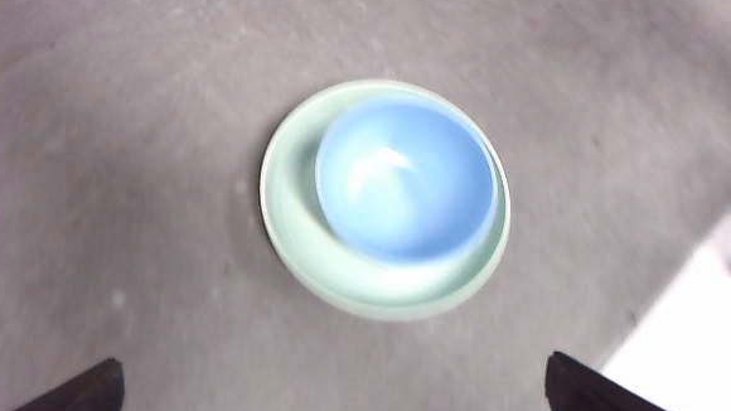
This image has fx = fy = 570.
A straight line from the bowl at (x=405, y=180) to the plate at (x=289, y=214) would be 10.0 centimeters long.
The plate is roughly 20.5 centimeters across.
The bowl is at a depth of 46.9 centimeters.
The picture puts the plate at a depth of 44.6 centimeters.
